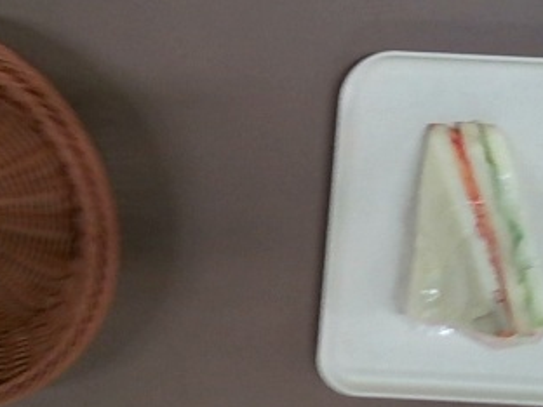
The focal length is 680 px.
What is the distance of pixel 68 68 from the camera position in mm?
460

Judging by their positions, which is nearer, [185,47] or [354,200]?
[185,47]

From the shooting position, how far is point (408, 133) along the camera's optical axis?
0.472m

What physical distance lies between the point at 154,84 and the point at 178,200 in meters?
0.086

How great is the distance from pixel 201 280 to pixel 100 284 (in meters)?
0.086

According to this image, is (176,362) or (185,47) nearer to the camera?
(185,47)

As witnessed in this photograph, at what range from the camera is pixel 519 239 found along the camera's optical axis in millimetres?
442

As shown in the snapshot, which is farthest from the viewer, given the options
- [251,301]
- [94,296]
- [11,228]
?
[251,301]

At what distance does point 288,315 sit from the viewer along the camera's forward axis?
0.520 m

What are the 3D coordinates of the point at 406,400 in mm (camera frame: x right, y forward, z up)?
(107, 543, -158)

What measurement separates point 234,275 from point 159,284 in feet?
0.190

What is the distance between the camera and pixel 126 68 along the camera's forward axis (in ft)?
1.511

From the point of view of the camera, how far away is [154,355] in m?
0.532

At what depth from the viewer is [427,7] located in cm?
44.9

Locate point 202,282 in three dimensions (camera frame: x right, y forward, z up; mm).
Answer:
(-53, 511, -60)

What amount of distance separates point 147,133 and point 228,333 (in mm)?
168

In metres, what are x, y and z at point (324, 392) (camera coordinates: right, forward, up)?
(0.042, 0.542, -0.151)

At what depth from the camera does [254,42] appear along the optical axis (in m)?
0.456

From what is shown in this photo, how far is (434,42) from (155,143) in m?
0.202

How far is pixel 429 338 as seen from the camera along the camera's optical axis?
20.54 inches

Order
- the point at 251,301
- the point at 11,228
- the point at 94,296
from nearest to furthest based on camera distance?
the point at 94,296, the point at 11,228, the point at 251,301

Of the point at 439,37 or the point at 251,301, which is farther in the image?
the point at 251,301

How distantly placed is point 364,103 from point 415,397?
0.238m
